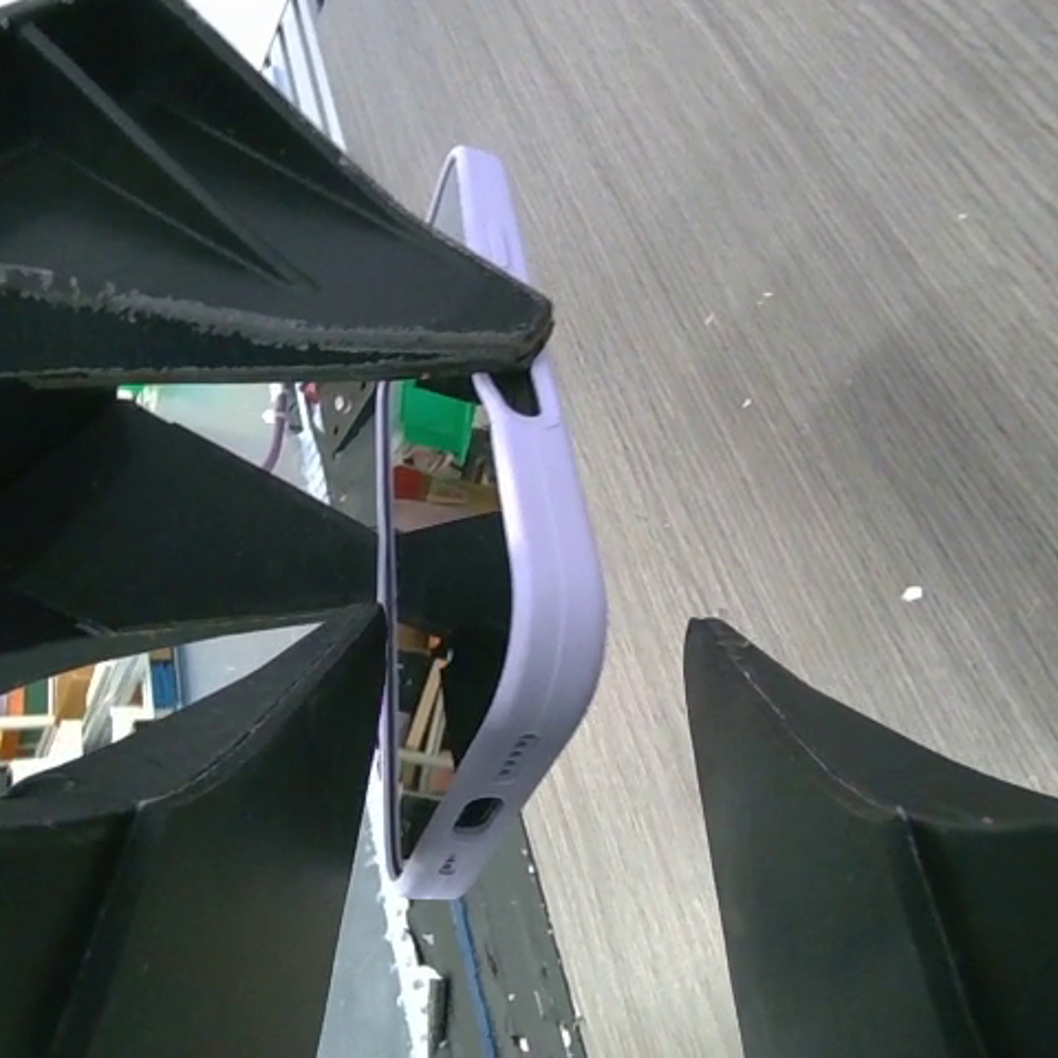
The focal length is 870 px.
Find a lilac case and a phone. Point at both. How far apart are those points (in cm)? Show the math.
Lilac case: at (556, 640), depth ≈ 9.9 cm
Phone: at (448, 805), depth ≈ 11.5 cm
Difference in the image plane ≈ 2.8 cm
Depth difference = 11.5 - 9.9 = 1.6 cm
Distance = √(difference in the image plane² + depth difference²) = √(2.8² + 1.6²) = 3.2 cm
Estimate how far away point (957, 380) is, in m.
0.213
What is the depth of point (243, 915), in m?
0.080
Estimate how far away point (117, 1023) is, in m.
0.063
